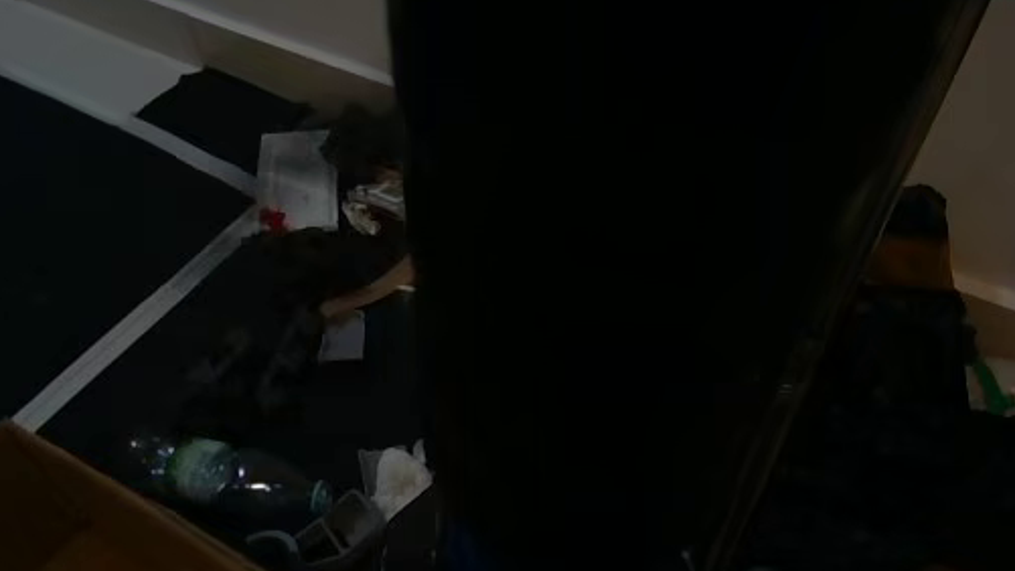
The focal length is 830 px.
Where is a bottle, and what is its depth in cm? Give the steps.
Pixel: (248, 486)
Opposite edges: (136, 463), (327, 508)
Apparent size = sqrt((327 - 136)^2 + (508 - 463)^2) = 196 px
Physical size ≈ 18.4 cm
Depth = focal length * physical size / apparent size = 830 * 18.4 / 196 = 77.9 cm
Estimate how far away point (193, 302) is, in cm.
91.5
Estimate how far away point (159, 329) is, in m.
0.891
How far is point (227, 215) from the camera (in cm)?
100.4
